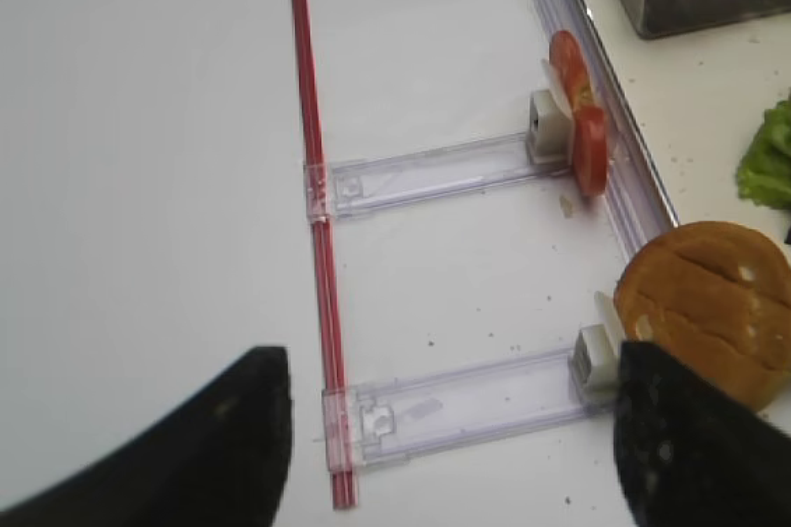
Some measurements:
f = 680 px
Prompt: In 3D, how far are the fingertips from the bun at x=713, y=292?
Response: Approx. 203 mm

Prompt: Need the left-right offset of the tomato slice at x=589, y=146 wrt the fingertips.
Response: Right: 71 mm

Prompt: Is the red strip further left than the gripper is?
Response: Yes

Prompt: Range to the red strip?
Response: Approx. 376 mm

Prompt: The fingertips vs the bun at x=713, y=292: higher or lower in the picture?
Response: Lower

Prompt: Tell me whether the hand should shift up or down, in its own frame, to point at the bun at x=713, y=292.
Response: Down

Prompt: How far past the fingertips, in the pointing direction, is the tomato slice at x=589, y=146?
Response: Approx. 230 mm

